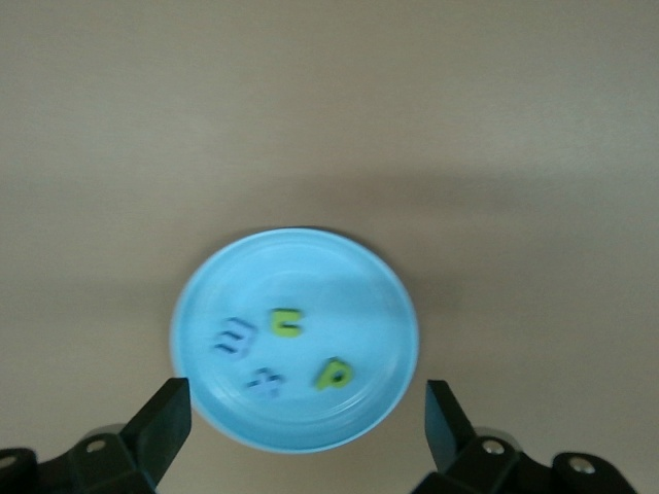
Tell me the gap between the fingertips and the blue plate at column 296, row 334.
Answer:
17.7 cm
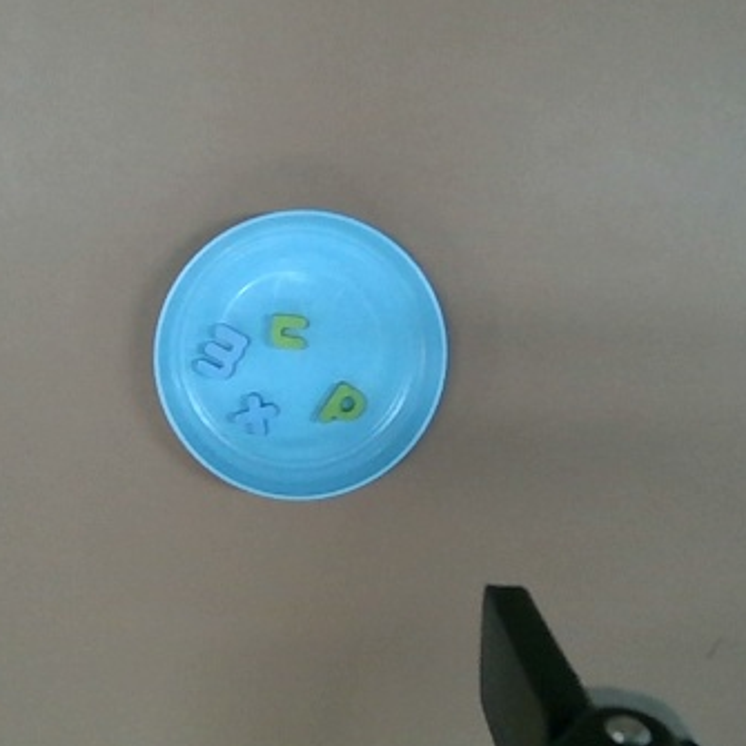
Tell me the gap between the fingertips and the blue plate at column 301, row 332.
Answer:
44.5 cm
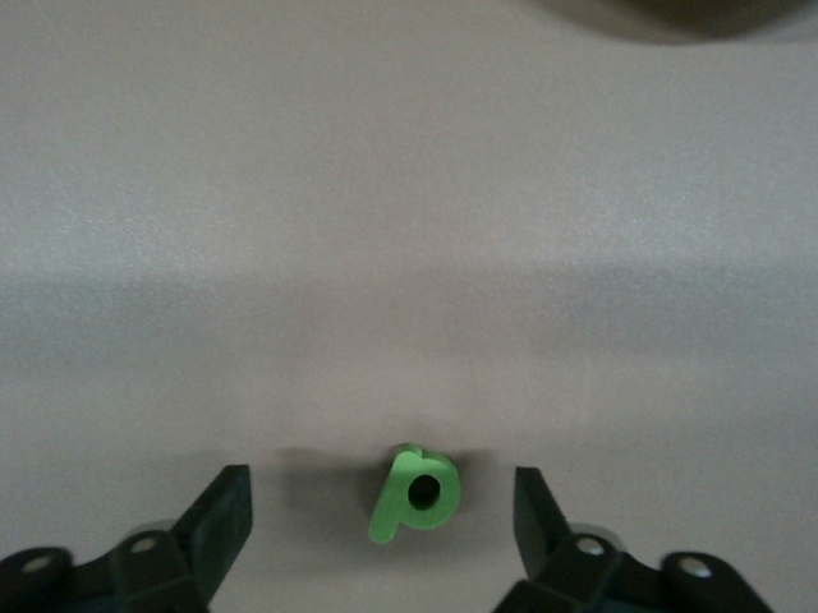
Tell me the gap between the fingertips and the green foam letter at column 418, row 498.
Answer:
1.2 cm
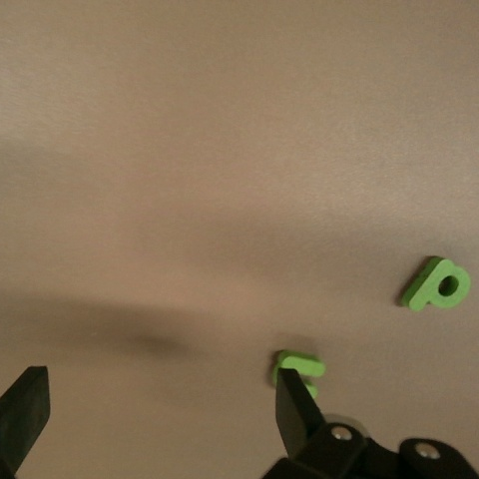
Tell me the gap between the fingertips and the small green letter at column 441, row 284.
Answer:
16.0 cm
